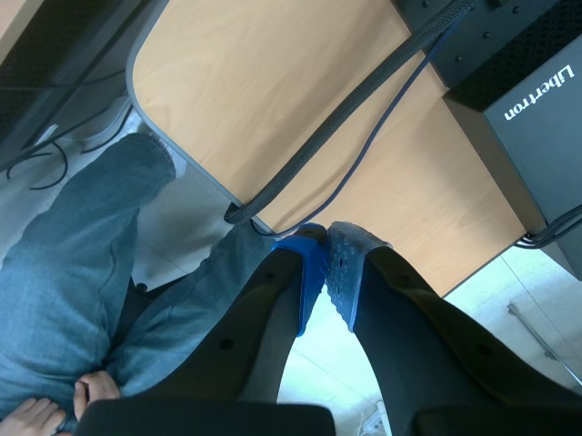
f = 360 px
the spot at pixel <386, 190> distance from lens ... 402 millimeters.
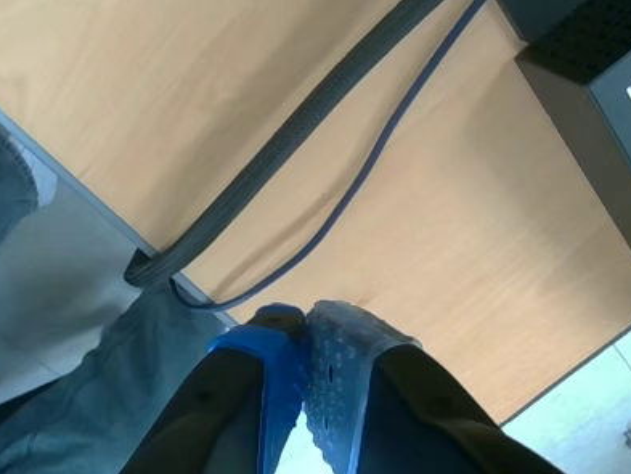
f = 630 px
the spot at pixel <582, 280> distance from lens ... 450 millimeters.
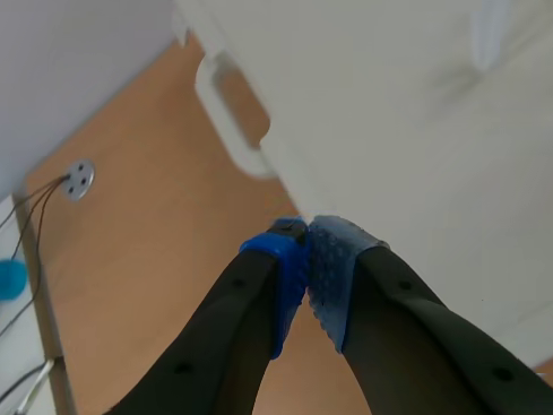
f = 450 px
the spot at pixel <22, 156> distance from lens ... 795 millimeters.
